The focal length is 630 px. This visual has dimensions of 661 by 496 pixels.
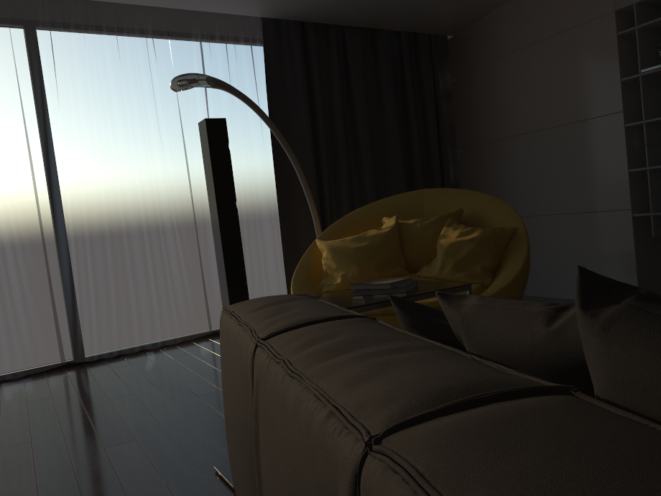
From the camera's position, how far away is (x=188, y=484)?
2.32m

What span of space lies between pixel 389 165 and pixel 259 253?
57.2 inches

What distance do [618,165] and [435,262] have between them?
169 centimetres

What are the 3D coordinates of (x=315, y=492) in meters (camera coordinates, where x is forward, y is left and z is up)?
(0.81, 0.02, -0.31)

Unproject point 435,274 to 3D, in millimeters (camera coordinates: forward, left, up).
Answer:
(3679, -619, -154)

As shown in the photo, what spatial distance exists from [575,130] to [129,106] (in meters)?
3.45

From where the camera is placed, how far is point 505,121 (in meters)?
5.40

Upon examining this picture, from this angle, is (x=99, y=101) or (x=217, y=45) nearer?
(x=99, y=101)

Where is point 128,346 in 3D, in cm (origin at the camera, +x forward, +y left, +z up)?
(503, 152, -75)

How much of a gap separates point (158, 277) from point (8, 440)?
6.91ft

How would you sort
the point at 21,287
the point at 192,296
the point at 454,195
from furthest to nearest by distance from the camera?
the point at 192,296, the point at 21,287, the point at 454,195

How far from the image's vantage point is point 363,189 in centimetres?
578

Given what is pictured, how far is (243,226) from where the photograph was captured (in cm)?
551

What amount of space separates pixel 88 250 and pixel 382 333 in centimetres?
423

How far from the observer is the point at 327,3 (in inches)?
192

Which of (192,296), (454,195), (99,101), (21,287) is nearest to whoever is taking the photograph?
(454,195)

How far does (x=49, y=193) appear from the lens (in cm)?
483

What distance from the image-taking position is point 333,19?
5304mm

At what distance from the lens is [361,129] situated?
5.70 meters

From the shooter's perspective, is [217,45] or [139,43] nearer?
[139,43]

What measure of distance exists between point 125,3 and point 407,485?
185 inches

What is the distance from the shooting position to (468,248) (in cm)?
365

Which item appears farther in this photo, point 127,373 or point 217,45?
point 217,45
